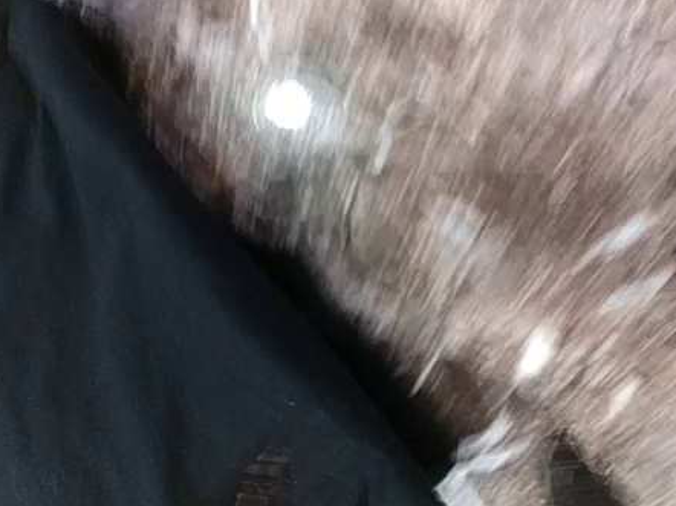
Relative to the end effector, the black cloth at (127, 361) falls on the left.
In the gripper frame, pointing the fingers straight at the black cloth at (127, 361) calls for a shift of 10.4 centimetres left and 3.7 centimetres down.
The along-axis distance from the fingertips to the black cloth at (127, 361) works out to 5.6 centimetres.
